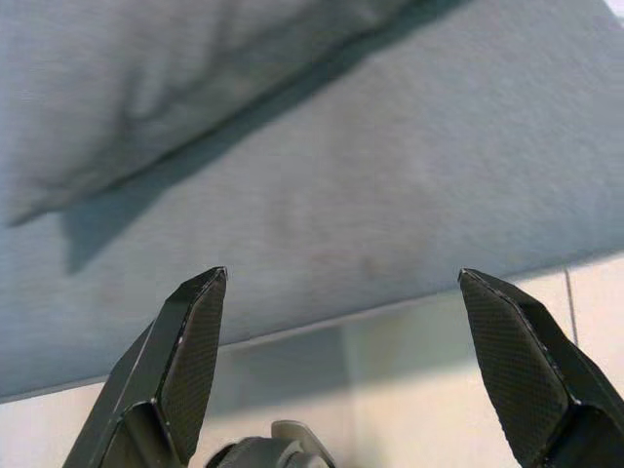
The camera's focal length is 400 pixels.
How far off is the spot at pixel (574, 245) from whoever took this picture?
Roughly 23.1 centimetres.
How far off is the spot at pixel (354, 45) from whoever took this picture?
Roughly 25.1 centimetres.
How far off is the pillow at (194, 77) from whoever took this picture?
Roughly 21.0 centimetres.
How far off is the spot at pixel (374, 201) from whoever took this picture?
Roughly 25.3 centimetres.
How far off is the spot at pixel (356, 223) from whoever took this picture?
Roughly 25.4 centimetres.
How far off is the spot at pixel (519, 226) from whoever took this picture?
Roughly 23.4 centimetres.
